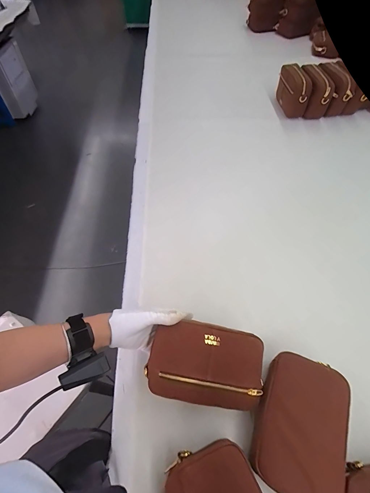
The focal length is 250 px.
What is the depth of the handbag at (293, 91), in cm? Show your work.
Opposite edges: (298, 65), (288, 118)
Physical span ~ 19.9 cm
Apparent span = sqrt((298 - 288)**2 + (118 - 65)**2) = 54 px
Distance = focal length * physical span / apparent span = 250 * 19.9 / 54 = 92.1 cm
